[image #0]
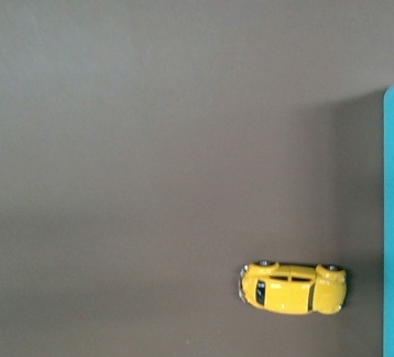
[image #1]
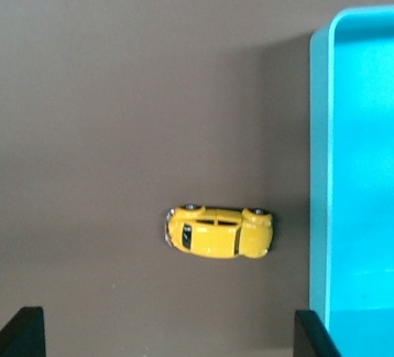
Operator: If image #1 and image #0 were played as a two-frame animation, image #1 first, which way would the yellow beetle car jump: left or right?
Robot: right
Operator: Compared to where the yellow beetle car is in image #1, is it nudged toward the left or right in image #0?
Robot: right
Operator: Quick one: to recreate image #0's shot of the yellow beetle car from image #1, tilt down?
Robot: no
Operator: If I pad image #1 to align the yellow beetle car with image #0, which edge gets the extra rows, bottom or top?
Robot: top
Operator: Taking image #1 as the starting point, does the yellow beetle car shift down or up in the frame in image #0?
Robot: down
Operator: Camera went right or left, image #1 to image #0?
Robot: left
